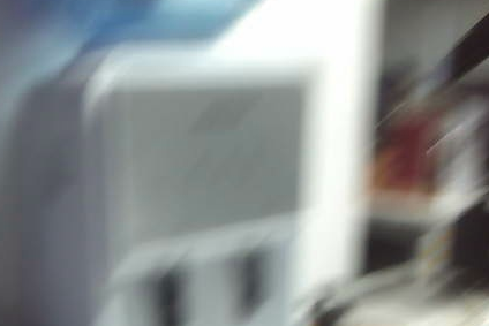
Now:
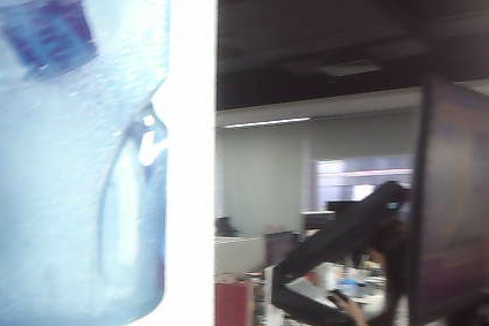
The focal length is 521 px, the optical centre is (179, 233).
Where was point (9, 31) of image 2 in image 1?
out of view
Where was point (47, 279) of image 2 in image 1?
out of view
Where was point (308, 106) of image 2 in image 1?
out of view
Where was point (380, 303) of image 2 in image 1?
out of view
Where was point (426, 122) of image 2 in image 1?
out of view
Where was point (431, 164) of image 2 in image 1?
out of view
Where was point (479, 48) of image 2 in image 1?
out of view
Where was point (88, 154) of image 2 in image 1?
out of view
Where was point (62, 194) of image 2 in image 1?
out of view
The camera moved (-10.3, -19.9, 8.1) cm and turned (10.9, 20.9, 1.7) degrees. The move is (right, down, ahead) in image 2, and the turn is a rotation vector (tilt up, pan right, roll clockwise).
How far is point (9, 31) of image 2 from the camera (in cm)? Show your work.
Same point in image 1: out of view, so can't triangulate
Depth: about 35.9 cm
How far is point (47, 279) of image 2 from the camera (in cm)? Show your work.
Same point in image 1: out of view, so can't triangulate
Depth: about 36.8 cm
